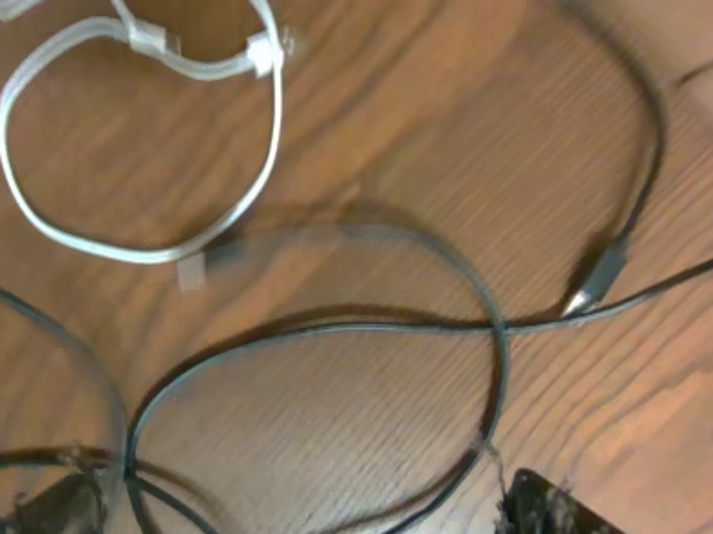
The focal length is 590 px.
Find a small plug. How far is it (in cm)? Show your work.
Pixel: (607, 268)
Edge pixels: (574, 314), (623, 243)
Apparent size = √((623 − 574)² + (314 − 243)²) = 86 px
Physical size ≈ 4.2 cm
Distance from the camera = focal length × physical size ÷ apparent size = 590 × 4.2 ÷ 86 = 28.8 cm
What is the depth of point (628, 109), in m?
0.290
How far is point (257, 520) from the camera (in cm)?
28.2
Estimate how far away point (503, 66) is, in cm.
28.4
